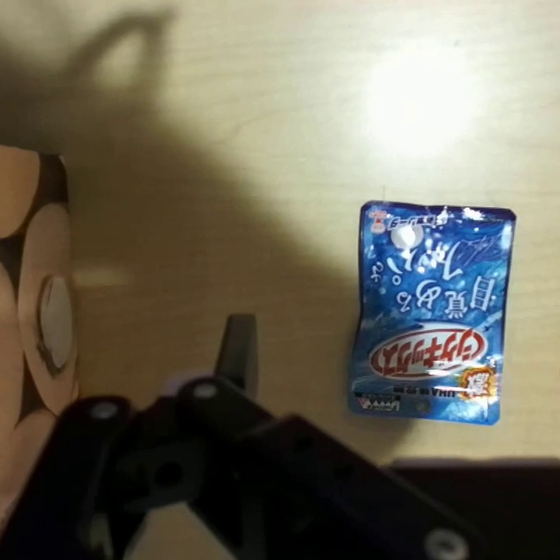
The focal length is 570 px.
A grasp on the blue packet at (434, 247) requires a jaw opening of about 8 centimeters.
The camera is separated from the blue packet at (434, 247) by 31 centimeters.
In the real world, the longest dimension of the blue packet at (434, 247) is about 12 centimeters.
